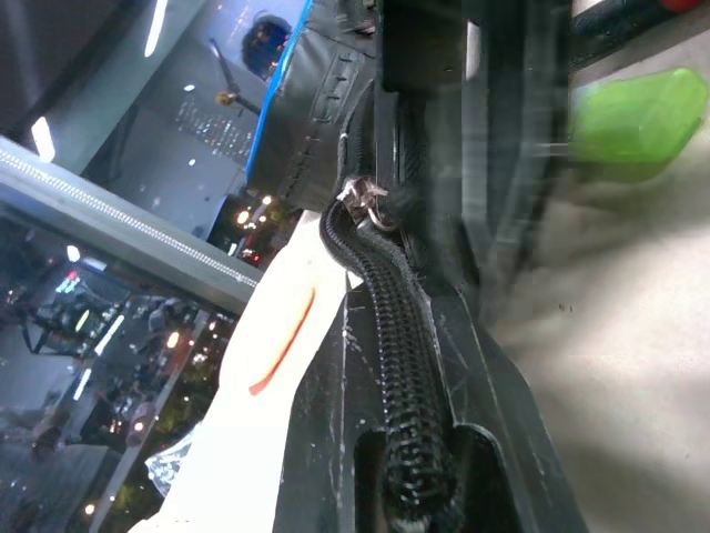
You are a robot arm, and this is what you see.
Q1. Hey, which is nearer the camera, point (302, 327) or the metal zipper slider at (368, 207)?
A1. The metal zipper slider at (368, 207) is closer.

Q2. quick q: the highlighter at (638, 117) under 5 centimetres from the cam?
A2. No

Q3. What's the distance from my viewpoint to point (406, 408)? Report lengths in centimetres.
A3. 6 centimetres or so.

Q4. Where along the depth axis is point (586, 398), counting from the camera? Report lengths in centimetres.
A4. Roughly 10 centimetres.

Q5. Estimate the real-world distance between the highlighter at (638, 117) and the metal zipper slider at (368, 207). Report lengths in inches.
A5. Estimated: 3 inches.

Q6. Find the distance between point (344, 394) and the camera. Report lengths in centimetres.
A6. 6 centimetres or so.

